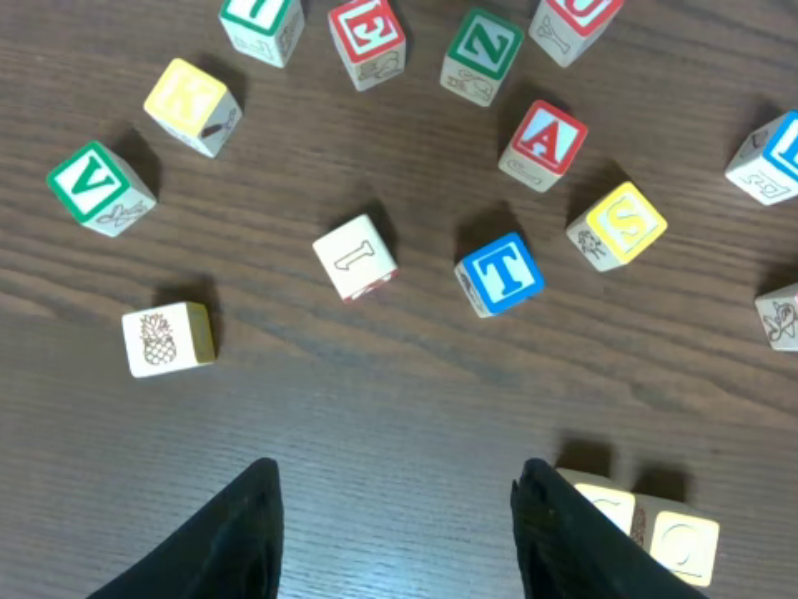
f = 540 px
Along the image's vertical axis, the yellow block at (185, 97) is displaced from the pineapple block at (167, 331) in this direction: up.
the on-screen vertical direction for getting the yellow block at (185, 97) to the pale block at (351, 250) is down
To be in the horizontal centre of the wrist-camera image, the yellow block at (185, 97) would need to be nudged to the right.
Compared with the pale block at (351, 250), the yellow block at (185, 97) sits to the left in the photo.
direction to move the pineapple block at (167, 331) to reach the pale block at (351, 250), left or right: right
